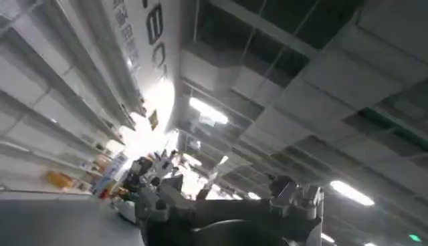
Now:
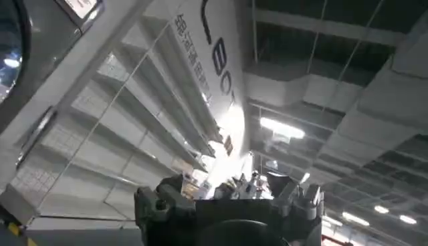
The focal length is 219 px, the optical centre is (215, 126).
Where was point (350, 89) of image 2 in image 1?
[271, 87]
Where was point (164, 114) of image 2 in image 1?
[76, 74]
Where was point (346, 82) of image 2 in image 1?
[270, 80]
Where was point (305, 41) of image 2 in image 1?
[243, 33]
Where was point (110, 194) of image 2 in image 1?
out of view
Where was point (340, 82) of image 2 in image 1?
[266, 79]
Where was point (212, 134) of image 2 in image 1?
[135, 106]
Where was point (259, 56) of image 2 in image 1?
[198, 35]
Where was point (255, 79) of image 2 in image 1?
[191, 58]
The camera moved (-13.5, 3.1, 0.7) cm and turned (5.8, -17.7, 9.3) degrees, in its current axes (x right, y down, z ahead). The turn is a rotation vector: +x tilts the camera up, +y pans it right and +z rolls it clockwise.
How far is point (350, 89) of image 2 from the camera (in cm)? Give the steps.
Match in image 1: (271, 87)
Lens distortion: small
With the camera's turn undone = (271, 87) rotated by (-5.8, 17.7, -9.3) degrees = (344, 90)
Shift in x = 344 - 350 = -6 px, too small to triangulate
Estimated depth ≈ 432.4 cm
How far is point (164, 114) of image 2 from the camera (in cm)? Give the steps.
Match in image 1: (76, 74)
Lens distortion: small
With the camera's turn undone = (76, 74) rotated by (-5.8, 17.7, -9.3) degrees = (155, 117)
Shift in x = 155 - 164 = -9 px, too small to triangulate
Estimated depth ≈ 269.3 cm
